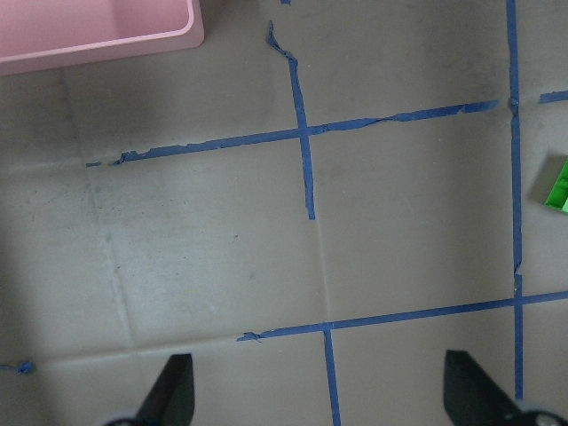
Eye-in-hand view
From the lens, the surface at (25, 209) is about 48.1 centimetres away.
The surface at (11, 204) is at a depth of 47.9 centimetres.
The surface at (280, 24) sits 44.0 centimetres from the camera.
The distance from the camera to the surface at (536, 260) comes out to 49.6 centimetres.
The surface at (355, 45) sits 44.5 centimetres from the camera.
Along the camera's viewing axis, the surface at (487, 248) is 49.3 centimetres out.
